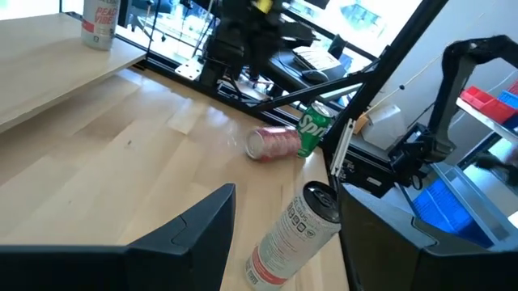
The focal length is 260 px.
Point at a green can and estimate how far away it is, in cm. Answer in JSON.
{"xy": [316, 120], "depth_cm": 57.1}
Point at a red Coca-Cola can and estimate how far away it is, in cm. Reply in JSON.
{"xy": [272, 141], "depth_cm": 52.5}
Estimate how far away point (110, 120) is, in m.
0.452
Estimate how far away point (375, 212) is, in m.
0.076
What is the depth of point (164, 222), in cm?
34.7
